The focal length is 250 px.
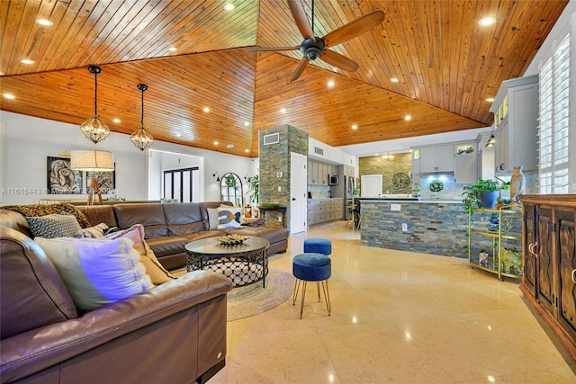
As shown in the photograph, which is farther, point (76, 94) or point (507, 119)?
point (76, 94)

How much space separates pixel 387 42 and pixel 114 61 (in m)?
4.05

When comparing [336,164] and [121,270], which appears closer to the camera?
[121,270]

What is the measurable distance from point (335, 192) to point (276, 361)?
8218 millimetres

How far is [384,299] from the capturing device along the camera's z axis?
2.54 m

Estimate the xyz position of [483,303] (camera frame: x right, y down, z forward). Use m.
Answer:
(1.95, 1.11, 2.45)

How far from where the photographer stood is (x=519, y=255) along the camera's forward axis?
2990 millimetres

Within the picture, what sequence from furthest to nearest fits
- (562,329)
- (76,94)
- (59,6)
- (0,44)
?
(76,94), (0,44), (59,6), (562,329)

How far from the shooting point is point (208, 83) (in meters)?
4.92

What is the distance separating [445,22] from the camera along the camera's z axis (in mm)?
2518

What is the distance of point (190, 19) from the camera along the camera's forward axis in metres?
2.91

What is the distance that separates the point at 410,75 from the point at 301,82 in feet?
6.57

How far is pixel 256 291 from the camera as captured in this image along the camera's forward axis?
2.77 meters

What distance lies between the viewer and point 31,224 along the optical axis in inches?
81.8

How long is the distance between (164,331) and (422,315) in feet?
7.01

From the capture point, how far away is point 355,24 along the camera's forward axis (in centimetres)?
229

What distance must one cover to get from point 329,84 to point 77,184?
20.5ft

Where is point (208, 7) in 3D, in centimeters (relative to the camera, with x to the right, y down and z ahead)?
(-87, -203, 271)

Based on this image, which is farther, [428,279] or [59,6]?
[428,279]

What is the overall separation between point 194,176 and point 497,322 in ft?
30.1

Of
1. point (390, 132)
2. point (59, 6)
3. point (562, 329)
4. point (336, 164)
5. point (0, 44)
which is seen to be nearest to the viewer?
point (562, 329)

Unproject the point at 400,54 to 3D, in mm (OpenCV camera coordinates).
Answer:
(1524, -1858, 3326)

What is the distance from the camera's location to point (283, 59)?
171 inches
